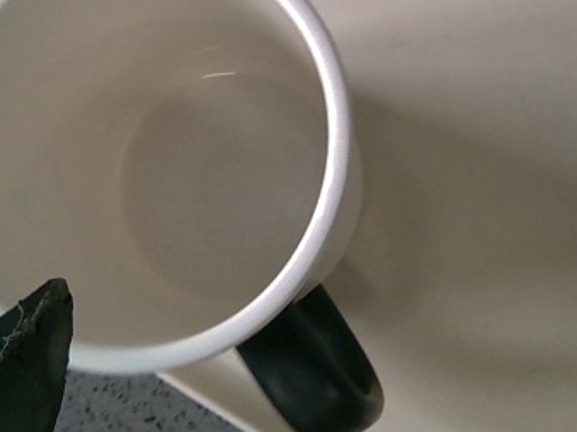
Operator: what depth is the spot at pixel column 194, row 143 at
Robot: 8.9 in.
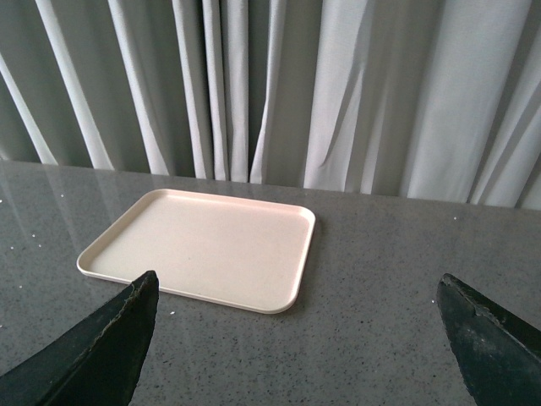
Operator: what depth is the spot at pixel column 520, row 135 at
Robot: 19.5 in.
